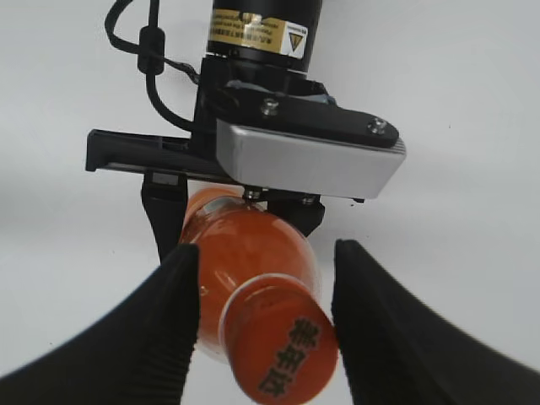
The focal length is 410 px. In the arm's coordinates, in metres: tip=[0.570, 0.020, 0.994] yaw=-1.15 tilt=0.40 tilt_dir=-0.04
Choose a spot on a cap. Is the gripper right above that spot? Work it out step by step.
Cap: at (291, 358)
Where the gripper would land: (268, 274)
Gap right in the image: about 0.003 m
Gap up in the image: about -0.018 m
Image right, in the arm's axes = (cos(yaw), sin(yaw)) = (cos(-1.15), sin(-1.15)) = (0.408, -0.913)
Image up, in the arm's axes = (-sin(yaw), cos(yaw)) = (0.913, 0.408)
Move = gap right * image right + gap up * image up = 0.003 * (0.408, -0.913) + (-0.018) * (0.913, 0.408) = (-0.015, -0.010) m
New position = tip + move = (0.570, 0.020) + (-0.015, -0.010) = (0.555, 0.010) m
Distance to move = sqrt((-0.015)^2 + (-0.010)^2) = 0.018 m
Lined up (within 0.02 m)? 0.018 < 0.02, so yes
